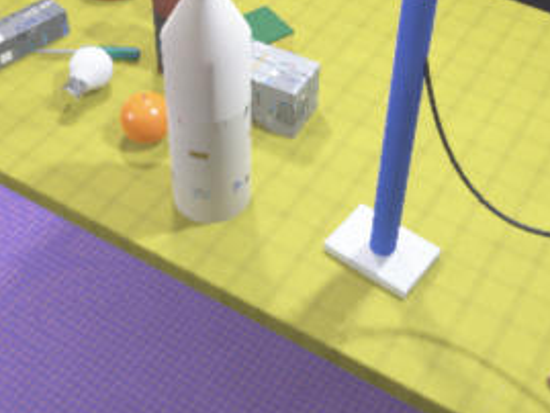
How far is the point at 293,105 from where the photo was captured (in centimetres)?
111.5

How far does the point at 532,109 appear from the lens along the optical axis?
120.0 cm

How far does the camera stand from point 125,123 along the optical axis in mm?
1115

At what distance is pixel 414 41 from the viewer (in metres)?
0.802

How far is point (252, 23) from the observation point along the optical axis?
1.249m

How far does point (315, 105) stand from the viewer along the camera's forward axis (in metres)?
1.185

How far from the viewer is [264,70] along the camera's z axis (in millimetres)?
1128

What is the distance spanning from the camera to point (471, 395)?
93.6 centimetres

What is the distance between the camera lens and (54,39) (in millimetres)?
1269

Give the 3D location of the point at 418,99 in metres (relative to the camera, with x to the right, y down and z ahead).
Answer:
(0.129, -0.098, 0.857)

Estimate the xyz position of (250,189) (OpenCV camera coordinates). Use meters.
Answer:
(-0.028, -0.021, 1.094)

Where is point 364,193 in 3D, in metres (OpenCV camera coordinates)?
(0.103, -0.017, 1.102)
